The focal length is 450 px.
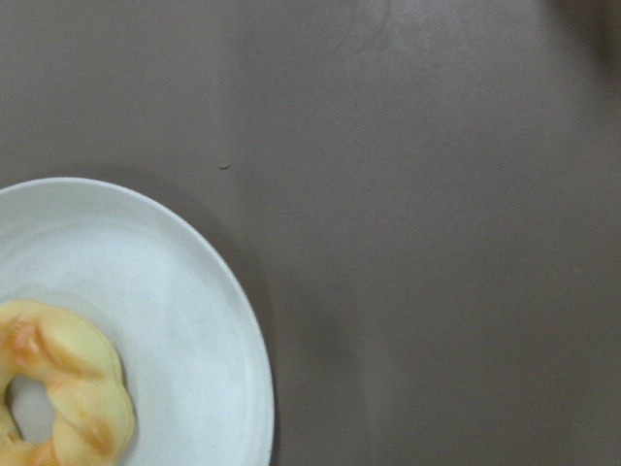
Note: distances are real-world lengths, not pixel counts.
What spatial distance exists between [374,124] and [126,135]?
0.424 feet

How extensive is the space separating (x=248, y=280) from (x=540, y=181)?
142mm

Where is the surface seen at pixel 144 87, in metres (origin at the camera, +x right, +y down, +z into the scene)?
(-0.088, -0.075, 0.236)

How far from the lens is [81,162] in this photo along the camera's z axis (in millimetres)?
240

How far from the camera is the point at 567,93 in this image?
19.7 cm

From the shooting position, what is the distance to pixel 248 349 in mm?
210

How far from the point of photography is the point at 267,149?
22.2 cm

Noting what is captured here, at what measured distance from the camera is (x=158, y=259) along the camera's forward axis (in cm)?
22.7

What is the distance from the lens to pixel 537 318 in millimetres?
196

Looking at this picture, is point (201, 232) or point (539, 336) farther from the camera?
point (201, 232)

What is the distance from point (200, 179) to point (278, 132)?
47 mm

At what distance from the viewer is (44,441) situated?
8.55 inches

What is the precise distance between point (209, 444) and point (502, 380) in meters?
0.140

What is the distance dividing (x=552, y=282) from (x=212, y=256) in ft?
0.500

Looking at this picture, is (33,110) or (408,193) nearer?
(408,193)

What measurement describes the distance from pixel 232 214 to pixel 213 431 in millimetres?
105

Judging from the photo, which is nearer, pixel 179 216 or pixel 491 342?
pixel 491 342

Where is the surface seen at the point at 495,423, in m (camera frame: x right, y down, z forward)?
(0.081, 0.085, 0.197)

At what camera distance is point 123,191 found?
0.217 meters

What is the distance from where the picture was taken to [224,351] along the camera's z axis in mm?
216

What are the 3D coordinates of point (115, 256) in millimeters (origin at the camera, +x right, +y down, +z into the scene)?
(-101, 13, 232)
